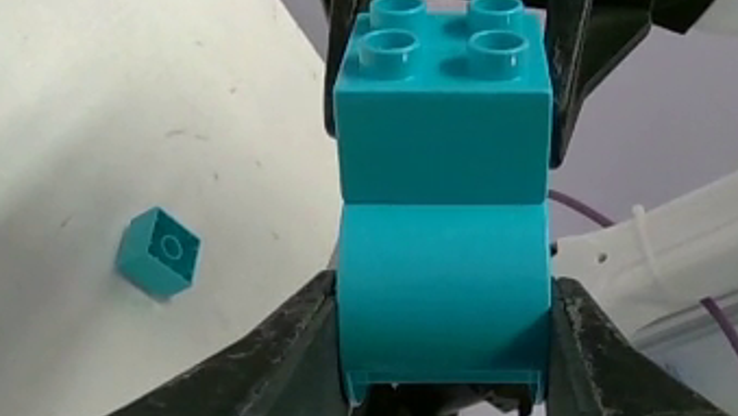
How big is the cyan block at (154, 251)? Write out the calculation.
True size ≈ 3.9 cm
Opposite edges: (126, 231), (192, 278)
Size in pixels = √((192 − 126)² + (278 − 231)²) = 81 px
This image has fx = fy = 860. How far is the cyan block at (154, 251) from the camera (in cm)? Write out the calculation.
Distance from the camera = focal length × true size / size in pixels = 860 × 3.9 / 81 = 41.4 cm
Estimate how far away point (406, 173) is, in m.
0.13
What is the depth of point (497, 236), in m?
0.13
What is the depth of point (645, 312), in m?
0.52
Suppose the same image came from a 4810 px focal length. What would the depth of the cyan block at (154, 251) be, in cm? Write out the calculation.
Distance from the camera = focal length × true size / size in pixels = 4810 × 3.9 / 81 = 231.6 cm
